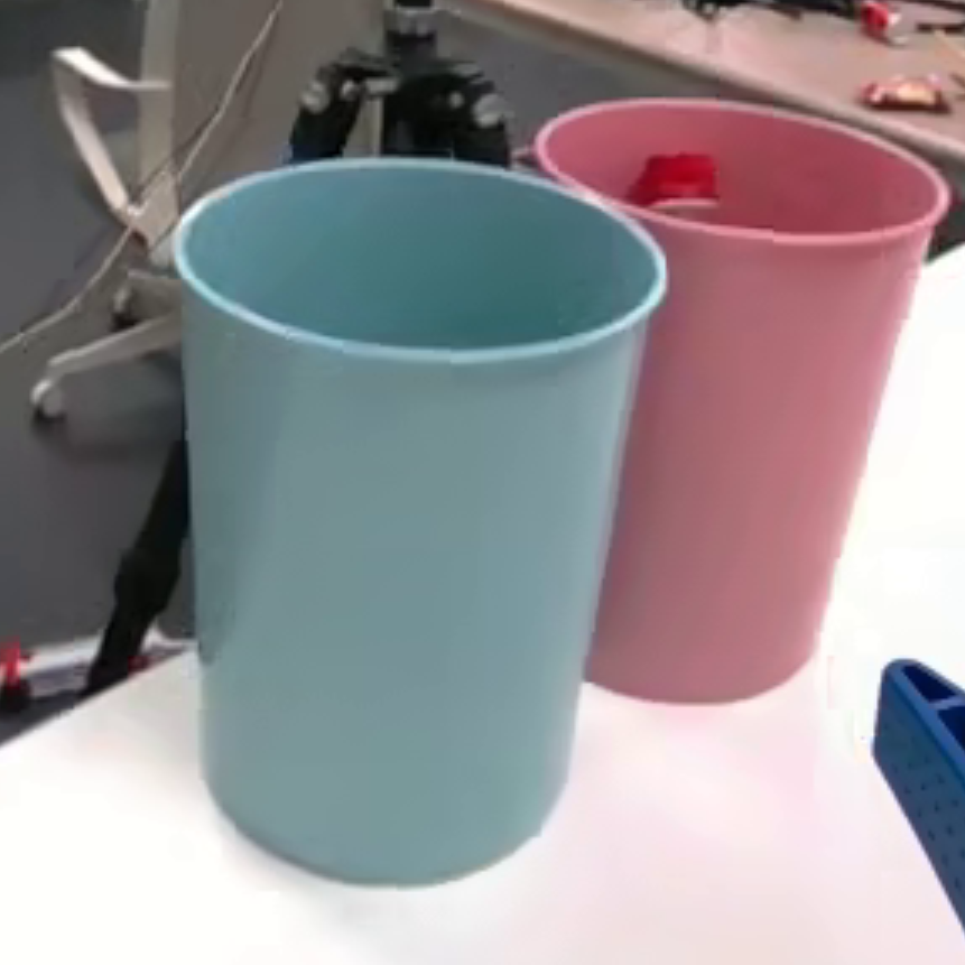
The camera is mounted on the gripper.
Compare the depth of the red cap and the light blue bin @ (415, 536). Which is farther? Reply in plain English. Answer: the red cap
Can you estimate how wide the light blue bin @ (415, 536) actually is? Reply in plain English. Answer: Maybe 0.15m.
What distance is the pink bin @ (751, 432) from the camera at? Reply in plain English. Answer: 0.50m, roughly.
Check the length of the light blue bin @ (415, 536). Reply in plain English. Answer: I'd guess 0.27m.
